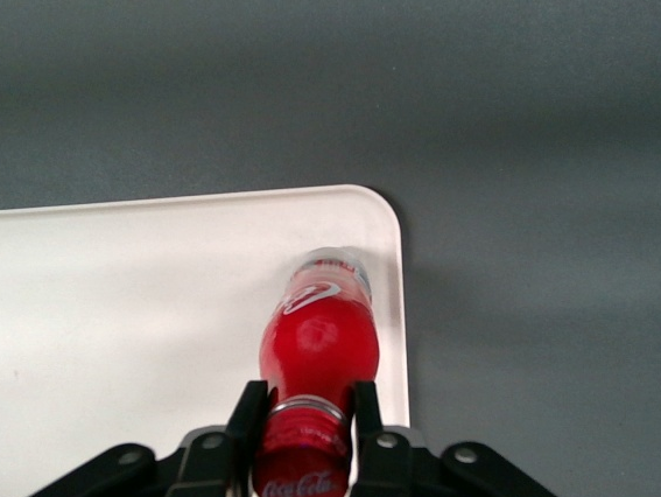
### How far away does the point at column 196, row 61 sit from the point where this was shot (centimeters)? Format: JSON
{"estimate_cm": 30.8}

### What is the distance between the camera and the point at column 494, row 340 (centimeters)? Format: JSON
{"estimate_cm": 31.4}

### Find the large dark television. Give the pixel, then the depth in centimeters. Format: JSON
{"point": null, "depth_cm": null}

